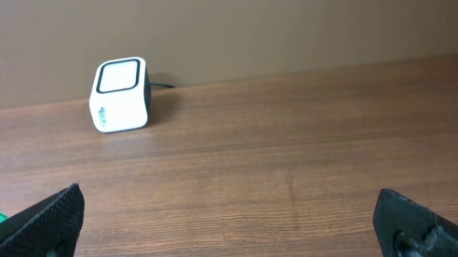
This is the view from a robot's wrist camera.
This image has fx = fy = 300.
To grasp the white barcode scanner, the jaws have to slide left.
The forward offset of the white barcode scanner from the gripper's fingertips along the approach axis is 14.7 in.
